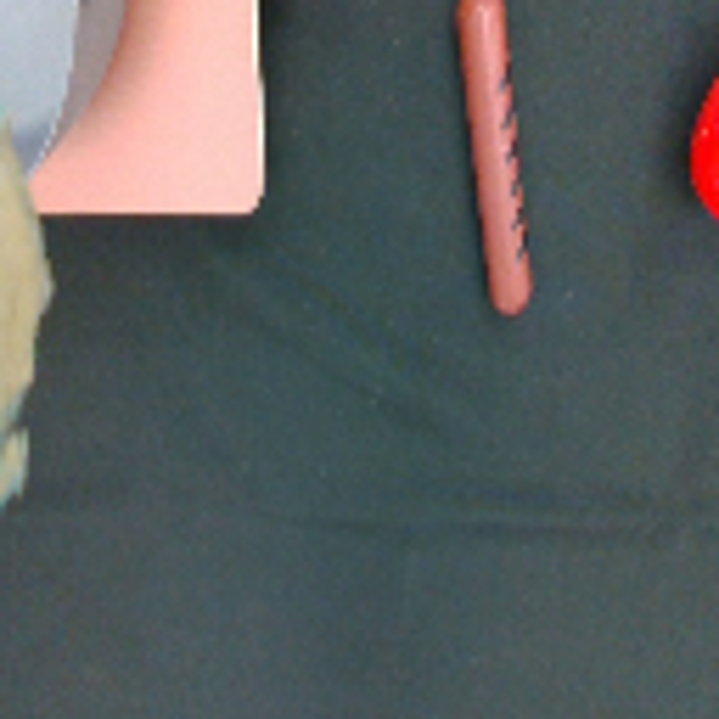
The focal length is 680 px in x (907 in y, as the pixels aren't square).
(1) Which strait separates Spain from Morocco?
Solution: The Strait of Gibraltar separates Spain from Morocco.
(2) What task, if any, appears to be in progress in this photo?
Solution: Possibly arranging food-like items; no action is visible.
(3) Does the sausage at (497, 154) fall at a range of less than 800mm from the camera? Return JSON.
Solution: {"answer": true}
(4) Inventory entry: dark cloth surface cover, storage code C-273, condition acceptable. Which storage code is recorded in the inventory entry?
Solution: C-273
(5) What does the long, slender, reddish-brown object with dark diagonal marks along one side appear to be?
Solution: It appears to be a sausage, possibly a toy one.
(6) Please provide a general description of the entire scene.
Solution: A dark, slightly creased cloth covers the surface, with a sausage-like object lying near the top. A pink object with a grey rounded part occupies the upper left corner, with a ragged beige item below it at the left edge. Part of a bright red, rounded object is visible at the right edge.
